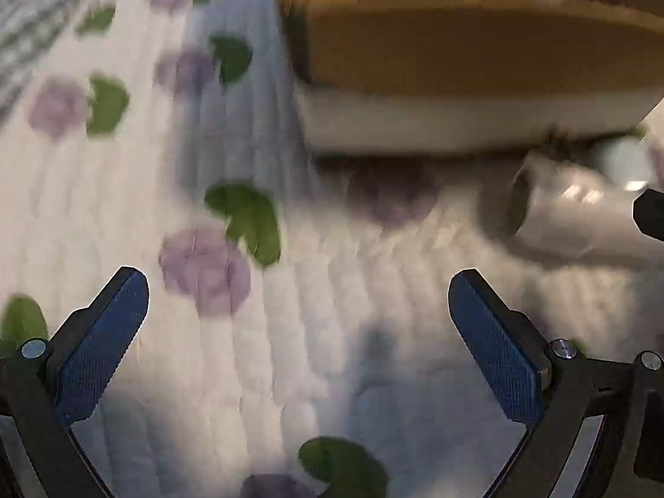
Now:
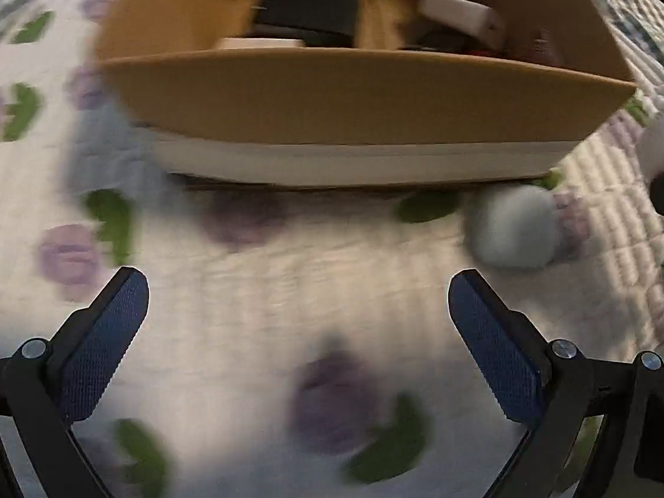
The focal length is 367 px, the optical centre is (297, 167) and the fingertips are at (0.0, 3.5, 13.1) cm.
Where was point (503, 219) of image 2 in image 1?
[608, 180]
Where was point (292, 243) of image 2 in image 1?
[444, 217]
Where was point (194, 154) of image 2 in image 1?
[358, 119]
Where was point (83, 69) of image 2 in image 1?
[167, 57]
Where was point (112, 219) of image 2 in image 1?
[243, 214]
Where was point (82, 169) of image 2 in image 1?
[195, 161]
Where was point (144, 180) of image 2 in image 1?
[276, 166]
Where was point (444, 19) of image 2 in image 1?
out of view
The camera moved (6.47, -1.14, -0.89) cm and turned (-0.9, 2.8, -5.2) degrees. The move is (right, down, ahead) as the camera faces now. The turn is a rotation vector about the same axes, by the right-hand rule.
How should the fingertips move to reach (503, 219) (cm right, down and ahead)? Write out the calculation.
Same point in image 1: (608, 180)
Lens distortion: too large to triangulate
Depth ≈ 17.0 cm
Right of the camera ≈ 10.9 cm
Down from the camera ≈ 2.7 cm
Offset = (right, down, depth) - fingertips = (10.9, 2.7, 17.0) - (0.0, 3.5, 13.1) = (10.9, -0.8, 3.9) cm
Would the fingertips close on that exact spot? no
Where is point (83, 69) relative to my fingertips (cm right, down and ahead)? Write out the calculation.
Same point in image 1: (167, 57)
Lens distortion: too large to triangulate
Depth ≈ 21.7 cm
Right of the camera ≈ -14.8 cm
Down from the camera ≈ -6.8 cm
Offset = (right, down, depth) - fingertips = (-14.8, -6.8, 21.7) - (0.0, 3.5, 13.1) = (-14.8, -10.3, 8.6) cm
Would the fingertips close on that exact spot? no
